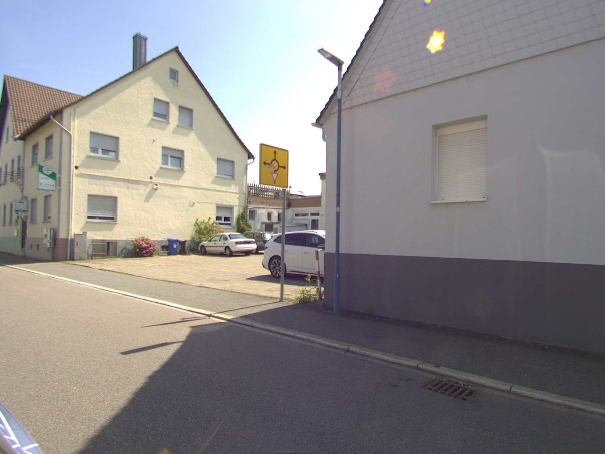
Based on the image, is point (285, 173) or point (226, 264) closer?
point (285, 173)

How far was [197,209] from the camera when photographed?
26.7 m

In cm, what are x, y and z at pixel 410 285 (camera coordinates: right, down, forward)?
(185, 97, 650)

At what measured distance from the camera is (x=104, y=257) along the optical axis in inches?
864

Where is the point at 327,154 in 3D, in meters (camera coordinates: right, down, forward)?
(0.52, -1.49, 7.92)

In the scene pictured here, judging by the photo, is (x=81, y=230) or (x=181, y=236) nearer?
(x=81, y=230)

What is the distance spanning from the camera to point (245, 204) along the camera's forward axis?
1171 inches

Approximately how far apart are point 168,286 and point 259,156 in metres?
5.60

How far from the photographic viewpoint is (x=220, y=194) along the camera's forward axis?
92.0ft

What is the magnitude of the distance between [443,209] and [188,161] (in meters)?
22.8

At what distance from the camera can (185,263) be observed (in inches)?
751

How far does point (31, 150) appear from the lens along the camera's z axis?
25201 millimetres

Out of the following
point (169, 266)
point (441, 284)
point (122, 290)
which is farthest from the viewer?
point (169, 266)

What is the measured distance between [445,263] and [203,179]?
23244mm

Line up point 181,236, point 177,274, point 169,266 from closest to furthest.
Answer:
1. point 177,274
2. point 169,266
3. point 181,236

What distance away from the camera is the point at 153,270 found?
1618cm

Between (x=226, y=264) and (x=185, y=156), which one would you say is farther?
(x=185, y=156)

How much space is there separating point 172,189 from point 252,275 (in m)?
14.1

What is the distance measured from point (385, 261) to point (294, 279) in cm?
591

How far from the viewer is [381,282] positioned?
6.92m

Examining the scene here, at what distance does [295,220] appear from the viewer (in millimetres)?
32987

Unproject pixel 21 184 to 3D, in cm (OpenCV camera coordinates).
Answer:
(-1993, -292, 2655)

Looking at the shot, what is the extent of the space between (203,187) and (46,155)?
958 centimetres
